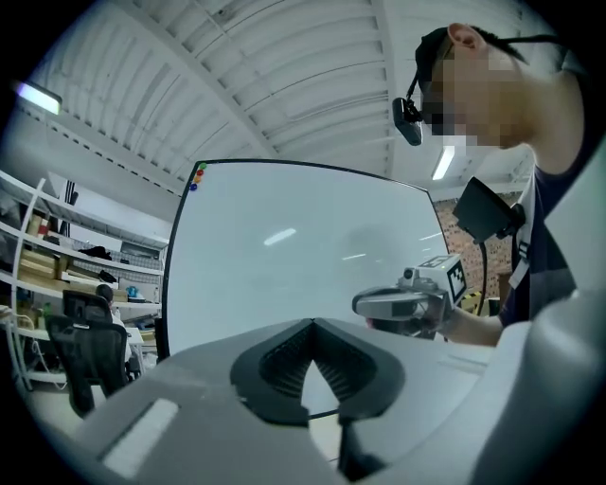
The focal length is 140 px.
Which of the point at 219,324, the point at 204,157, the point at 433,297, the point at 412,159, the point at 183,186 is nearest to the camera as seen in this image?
the point at 433,297

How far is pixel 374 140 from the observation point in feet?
4.142

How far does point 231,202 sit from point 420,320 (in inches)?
21.23

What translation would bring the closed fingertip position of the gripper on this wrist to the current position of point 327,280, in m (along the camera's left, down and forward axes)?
(-0.052, 0.045, 0.286)

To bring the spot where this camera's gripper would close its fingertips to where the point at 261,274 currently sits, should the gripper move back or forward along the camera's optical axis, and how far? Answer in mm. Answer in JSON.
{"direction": "forward", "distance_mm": 260}

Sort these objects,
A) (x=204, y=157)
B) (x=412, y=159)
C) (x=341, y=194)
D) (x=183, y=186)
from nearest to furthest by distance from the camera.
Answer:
(x=341, y=194) → (x=204, y=157) → (x=412, y=159) → (x=183, y=186)

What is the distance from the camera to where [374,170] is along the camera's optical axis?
1.946 m

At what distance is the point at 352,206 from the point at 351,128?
147.7 cm

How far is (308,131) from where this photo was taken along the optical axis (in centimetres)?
134.3

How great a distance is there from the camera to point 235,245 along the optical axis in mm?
378

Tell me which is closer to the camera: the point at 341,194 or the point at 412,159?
the point at 341,194

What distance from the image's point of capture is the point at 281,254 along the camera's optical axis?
0.396 meters

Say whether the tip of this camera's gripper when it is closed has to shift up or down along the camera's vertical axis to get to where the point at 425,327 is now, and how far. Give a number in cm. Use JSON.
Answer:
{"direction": "down", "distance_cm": 7.2}

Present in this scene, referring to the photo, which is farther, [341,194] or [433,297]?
[341,194]

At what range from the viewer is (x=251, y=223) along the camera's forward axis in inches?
15.96

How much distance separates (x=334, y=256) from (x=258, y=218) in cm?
25.7

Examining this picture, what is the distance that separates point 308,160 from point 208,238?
1803 mm

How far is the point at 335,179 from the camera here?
515 mm

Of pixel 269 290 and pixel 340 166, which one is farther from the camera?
pixel 340 166

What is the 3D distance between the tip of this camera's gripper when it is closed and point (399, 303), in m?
0.126

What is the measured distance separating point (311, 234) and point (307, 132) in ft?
5.091

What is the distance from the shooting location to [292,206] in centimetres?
44.5

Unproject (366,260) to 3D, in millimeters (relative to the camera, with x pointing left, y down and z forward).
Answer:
(-195, 45, 438)

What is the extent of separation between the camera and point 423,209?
1.912 ft

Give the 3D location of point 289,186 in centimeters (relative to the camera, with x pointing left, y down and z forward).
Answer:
(5.8, -20.6, 46.7)

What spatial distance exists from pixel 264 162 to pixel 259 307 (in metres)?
0.493

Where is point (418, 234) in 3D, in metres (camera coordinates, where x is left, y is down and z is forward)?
(-0.479, -0.050, 0.522)
